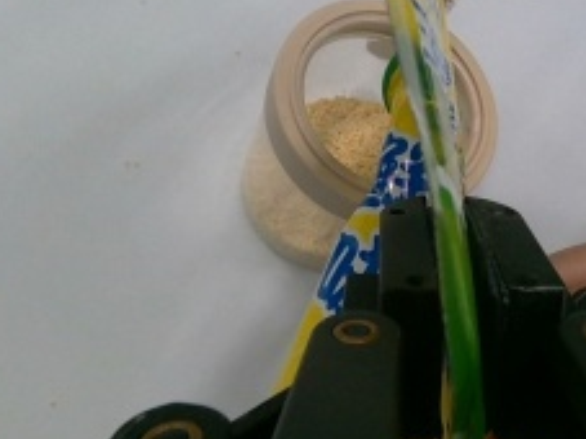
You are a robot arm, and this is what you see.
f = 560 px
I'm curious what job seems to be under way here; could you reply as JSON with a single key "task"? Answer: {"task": "pouring granules from a packet into a jar"}
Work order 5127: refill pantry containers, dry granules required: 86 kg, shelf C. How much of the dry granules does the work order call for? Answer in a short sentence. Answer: The work order calls for 86 kg of dry granules.
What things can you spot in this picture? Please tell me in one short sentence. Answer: There is a jar of pale yellowish granules, a yellow, blue and green printed packet, a black gripper and a white surface.
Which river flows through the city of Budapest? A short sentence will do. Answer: The Danube flows through Budapest.
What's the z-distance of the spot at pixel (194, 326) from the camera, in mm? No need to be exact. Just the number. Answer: 243
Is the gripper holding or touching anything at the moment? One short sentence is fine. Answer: Yes, the gripper is holding a colourful plastic packet with yellow, blue and green printing.
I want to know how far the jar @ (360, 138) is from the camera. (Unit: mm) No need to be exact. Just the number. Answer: 235
